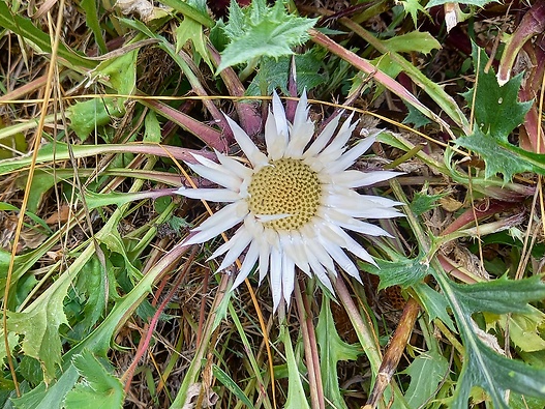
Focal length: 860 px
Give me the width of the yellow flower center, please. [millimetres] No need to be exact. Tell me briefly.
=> Looks like 29 millimetres.
